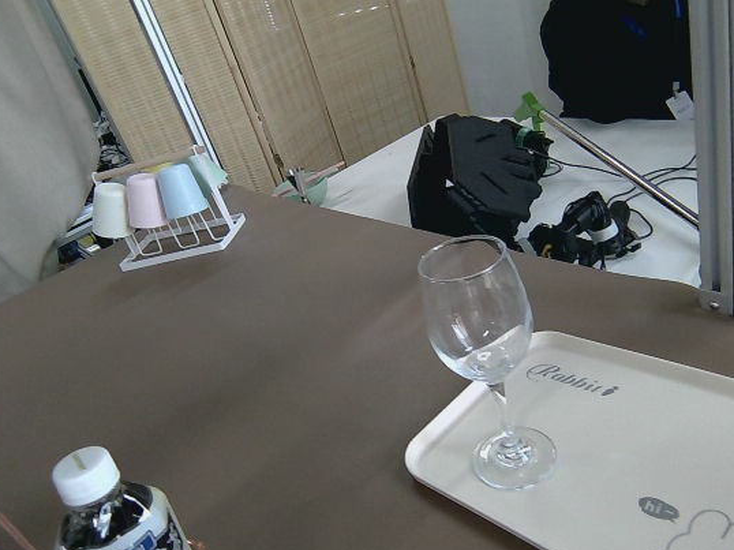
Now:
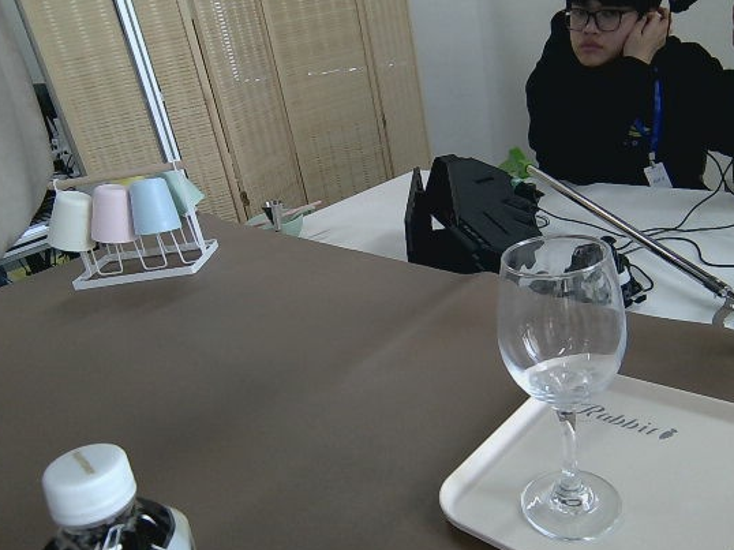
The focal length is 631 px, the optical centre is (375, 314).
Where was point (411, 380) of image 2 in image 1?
[399, 347]
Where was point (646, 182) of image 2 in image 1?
[668, 114]
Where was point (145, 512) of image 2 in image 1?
[128, 492]
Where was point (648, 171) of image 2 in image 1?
[671, 102]
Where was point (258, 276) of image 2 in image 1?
[278, 249]
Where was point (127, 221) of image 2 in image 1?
[159, 207]
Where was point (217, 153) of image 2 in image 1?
[247, 118]
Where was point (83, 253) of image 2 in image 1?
[126, 237]
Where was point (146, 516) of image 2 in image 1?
[128, 496]
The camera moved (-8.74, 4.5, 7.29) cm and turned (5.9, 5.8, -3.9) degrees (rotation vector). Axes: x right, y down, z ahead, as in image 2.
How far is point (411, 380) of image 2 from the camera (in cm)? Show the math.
Same point in image 1: (399, 347)
Lens distortion: small
Corrected for the turn = (399, 347) rotated by (-5.9, -5.8, 3.9) degrees = (330, 412)
Shift in x = 330 − 411 = -81 px
Pixels from centre = 330 − 375 = -45 px
Depth = (focal length × move right − pixels from centre × move ahead) ÷ shift = (631 × (-8.74) − (-45) × 7.29) ÷ (-81) = (-5514.94 − (-328.05)) ÷ (-81) = -5186.89 ÷ (-81) = 64.0 cm
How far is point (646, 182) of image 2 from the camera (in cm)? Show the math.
Same point in image 1: (668, 114)
Lens distortion: small
Corrected for the turn = (668, 114) rotated by (-5.9, -5.8, 3.9) degrees = (597, 207)
Shift in x = 597 − 646 = -49 px
Pixels from centre = 597 − 375 = 222 px
Depth = (focal length × move right − pixels from centre × move ahead) ÷ shift = (631 × (-8.74) − 222 × 7.29) ÷ (-49) = (-5514.94 − 1618.38) ÷ (-49) = -7133.32 ÷ (-49) = 145.6 cm
